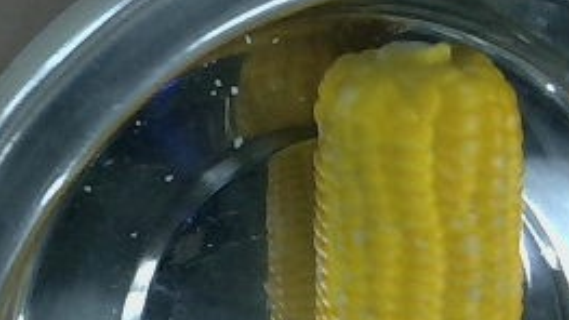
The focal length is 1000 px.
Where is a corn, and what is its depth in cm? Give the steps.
Position in the image: (418, 145)
Endpoints: (316, 302), (520, 302)
Size in the image = 520 - 316 = 204 px
Physical size ≈ 4.8 cm
Depth = focal length · physical size / size in the image = 1000 · 4.8 / 204 = 23.5 cm
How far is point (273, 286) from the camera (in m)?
0.28
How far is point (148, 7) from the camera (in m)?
0.19
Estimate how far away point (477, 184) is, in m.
0.23
